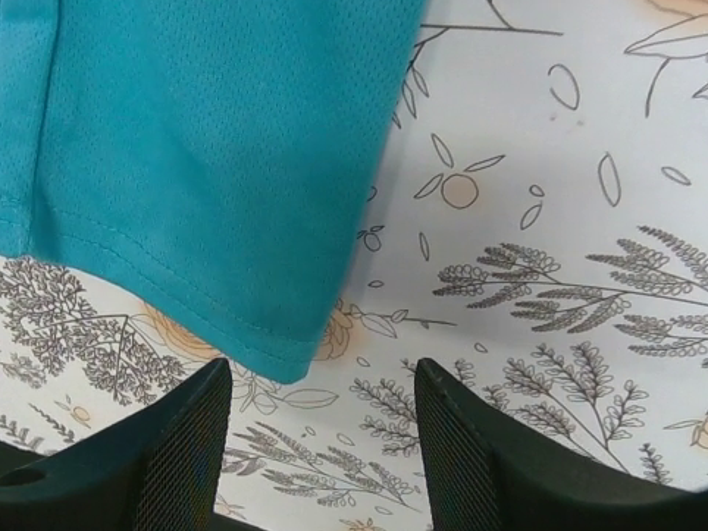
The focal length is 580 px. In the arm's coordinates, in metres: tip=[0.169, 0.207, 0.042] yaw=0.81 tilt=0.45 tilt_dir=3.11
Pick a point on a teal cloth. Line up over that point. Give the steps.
Teal cloth: at (154, 116)
Where the gripper would land: (355, 309)
Offset right in the picture: about -0.056 m
Offset up in the picture: about 0.056 m
Picture right, in the arm's axes = (cos(yaw), sin(yaw)) = (cos(0.81), sin(0.81)) = (0.689, 0.724)
Picture up, in the arm's axes = (-sin(yaw), cos(yaw)) = (-0.724, 0.689)
Move = offset right * picture right + offset up * picture up = -0.056 * (0.689, 0.724) + 0.056 * (-0.724, 0.689) = (-0.079, -0.002) m
Target = tip + move = (0.169, 0.207) + (-0.079, -0.002) = (0.090, 0.205) m
Distance to move = sqrt((-0.079)^2 + (-0.002)^2) = 0.079 m
Lined up before the move (within 0.02 m)? 0.079 >= 0.02, so no
